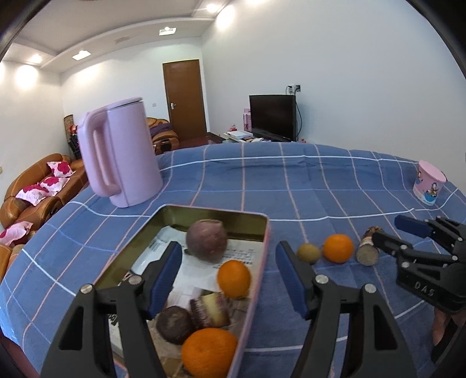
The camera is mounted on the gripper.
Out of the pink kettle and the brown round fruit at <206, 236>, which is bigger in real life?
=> The pink kettle.
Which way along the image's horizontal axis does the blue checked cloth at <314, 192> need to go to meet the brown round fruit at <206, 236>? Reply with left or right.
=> Left.
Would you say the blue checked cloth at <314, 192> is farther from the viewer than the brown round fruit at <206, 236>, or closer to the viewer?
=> Farther.
